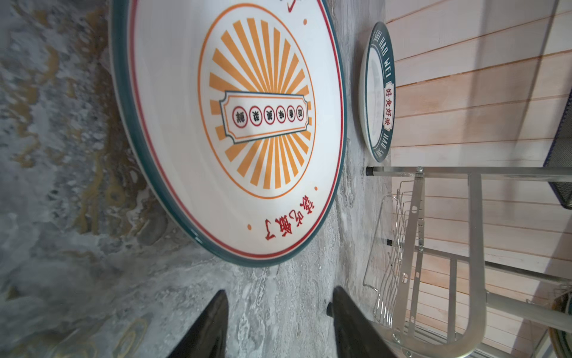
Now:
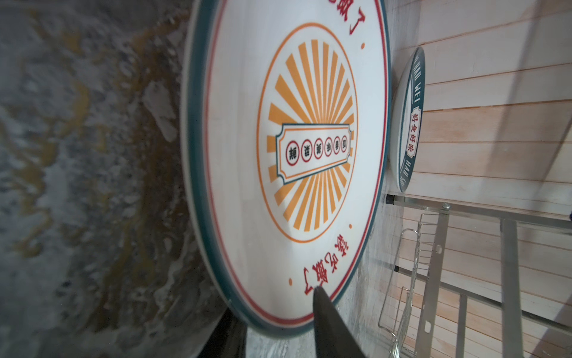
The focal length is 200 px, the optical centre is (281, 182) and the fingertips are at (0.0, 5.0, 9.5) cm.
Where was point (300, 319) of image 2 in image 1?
[264, 254]
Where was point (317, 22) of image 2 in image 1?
[251, 3]
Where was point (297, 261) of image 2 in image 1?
[257, 213]
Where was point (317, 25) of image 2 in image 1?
[251, 5]
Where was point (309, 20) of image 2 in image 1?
[241, 1]
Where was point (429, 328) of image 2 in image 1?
[406, 279]
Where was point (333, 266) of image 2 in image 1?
[298, 221]
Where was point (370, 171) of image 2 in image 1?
[332, 139]
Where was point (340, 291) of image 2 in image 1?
[305, 240]
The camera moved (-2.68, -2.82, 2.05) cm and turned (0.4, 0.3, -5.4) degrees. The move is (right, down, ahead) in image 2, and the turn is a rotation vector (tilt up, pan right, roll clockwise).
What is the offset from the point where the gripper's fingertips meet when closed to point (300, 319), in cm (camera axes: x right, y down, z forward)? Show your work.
In image 1: (264, 254)
Lens distortion: small
Corrected for the turn = (264, 254) rotated by (-0.4, -0.3, 5.4) degrees = (256, 254)
Shift in y = 254 − 319 = -65 px
Pixels from centre = 254 − 182 = 72 px
Depth = (focal length × move down − pixels from centre × move ahead) / shift = (200 × (-2.82) − 72 × 2.05) / (-65) = (-564 − 147.6) / (-65) = -711.6 / (-65) = 10.9 cm
Right of the camera ≈ 1.1 cm
Down from the camera ≈ 6.9 cm
Offset = (right, down, depth) − fingertips = (1.1, 6.9, 10.9) − (0.0, 5.0, 9.5) = (1.1, 1.9, 1.4) cm
Between the fingers? no
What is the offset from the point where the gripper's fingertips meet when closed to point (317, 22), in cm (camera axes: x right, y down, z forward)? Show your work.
In image 1: (251, 3)
Lens distortion: small
Corrected for the turn = (251, 3) rotated by (-0.4, -0.3, 5.4) degrees = (267, 3)
Shift in x = 267 − 317 = -50 px
Pixels from centre = 267 − 281 = -14 px
Depth = (focal length × move right − pixels from centre × move ahead) / shift = (200 × (-2.68) − (-14) × 2.05) / (-50) = (-536 − (-28.7)) / (-50) = -507.3 / (-50) = 10.1 cm
Right of the camera ≈ 1.8 cm
Down from the camera ≈ -7.6 cm
Offset = (right, down, depth) − fingertips = (1.8, -7.6, 10.1) − (0.0, 5.0, 9.5) = (1.8, -12.6, 0.6) cm
Between the fingers? no
